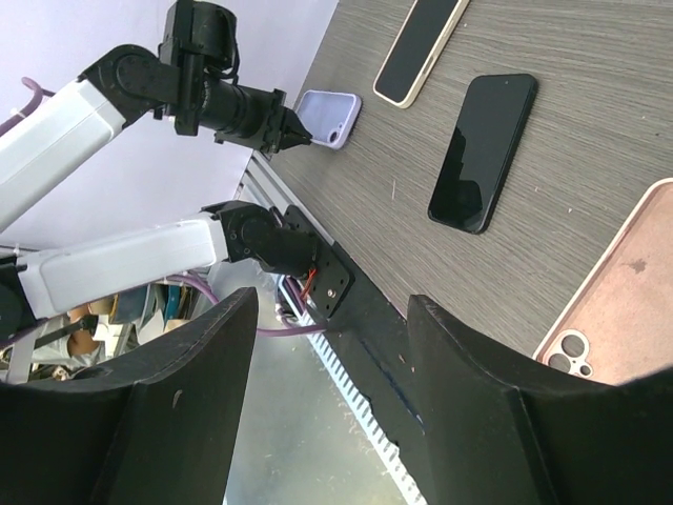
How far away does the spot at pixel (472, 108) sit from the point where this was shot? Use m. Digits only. 0.396
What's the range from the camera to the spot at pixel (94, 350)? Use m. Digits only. 1.388
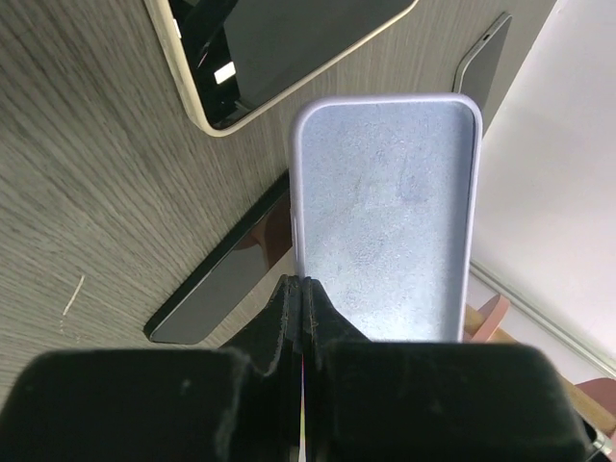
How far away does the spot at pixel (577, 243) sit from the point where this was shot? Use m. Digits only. 0.745
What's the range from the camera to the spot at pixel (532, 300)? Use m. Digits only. 0.972
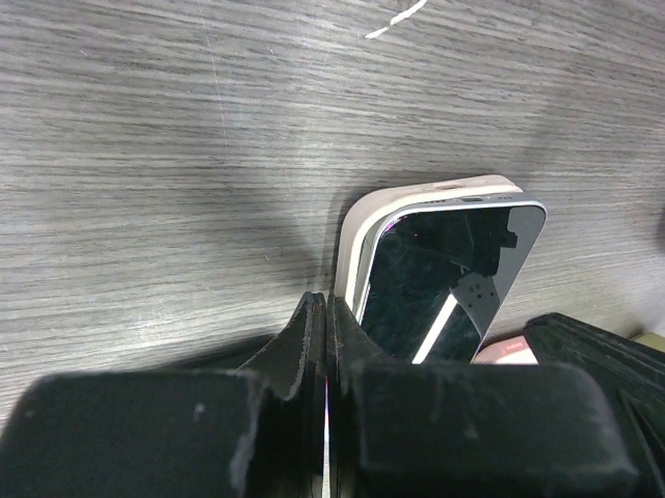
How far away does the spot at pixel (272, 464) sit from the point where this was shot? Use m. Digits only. 0.041
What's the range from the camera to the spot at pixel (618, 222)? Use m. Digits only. 0.222
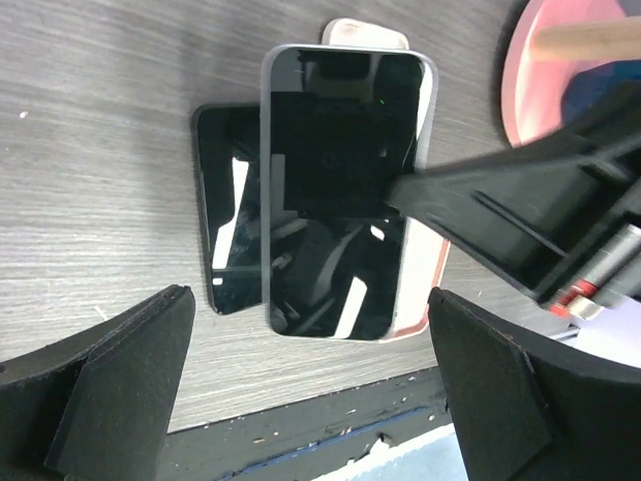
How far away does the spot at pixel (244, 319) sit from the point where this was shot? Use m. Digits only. 0.313
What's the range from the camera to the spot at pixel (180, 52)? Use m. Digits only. 0.227
